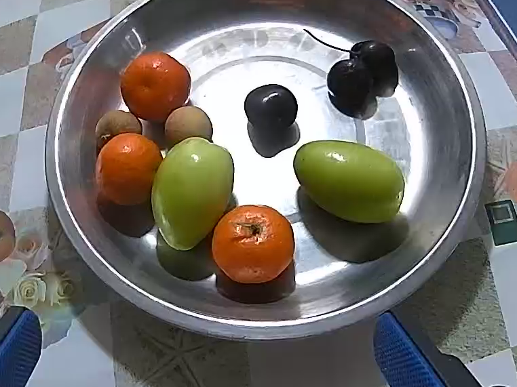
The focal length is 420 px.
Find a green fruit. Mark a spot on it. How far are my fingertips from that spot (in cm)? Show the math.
Where the fingertips would meet: pixel (207, 308), depth ≈ 12.9 cm
Green fruit: pixel (355, 182), depth ≈ 17.9 cm
Forward = object depth - fingertip depth = 17.9 - 12.9 = 5.0 cm
Right of the fingertips ≈ 6.7 cm
Down from the fingertips ≈ -4.2 cm
Distance = √(forward² + right² + down²) = √(5.0² + 6.7² + (-4.2)²) = 9.4 cm
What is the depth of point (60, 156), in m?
0.213
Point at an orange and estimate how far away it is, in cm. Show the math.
Location: (253, 237)
Edges: (212, 244), (294, 244)
Size in pixels = 294 - 212 = 82 px
Physical size ≈ 3.6 cm
Depth = focal length · physical size / size in pixels = 420 · 3.6 / 82 = 18.4 cm
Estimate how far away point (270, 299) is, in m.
0.189
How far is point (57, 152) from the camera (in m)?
0.213
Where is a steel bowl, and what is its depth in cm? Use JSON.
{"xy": [238, 23], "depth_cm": 26.7}
